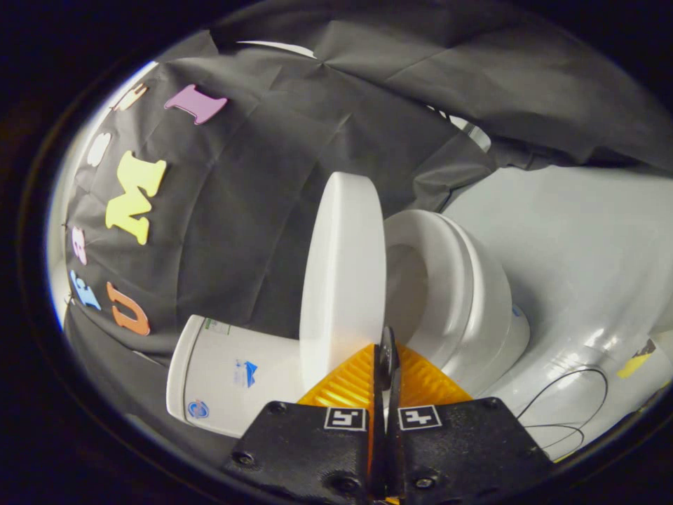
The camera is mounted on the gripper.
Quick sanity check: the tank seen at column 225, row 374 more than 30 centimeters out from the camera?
yes
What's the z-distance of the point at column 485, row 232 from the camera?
66.5 centimeters or so.
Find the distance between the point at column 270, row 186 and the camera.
Looks like 87.1 centimeters.
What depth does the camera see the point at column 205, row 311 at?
I'd say 96.1 centimeters.
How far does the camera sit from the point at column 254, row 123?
Its depth is about 72.1 centimeters.
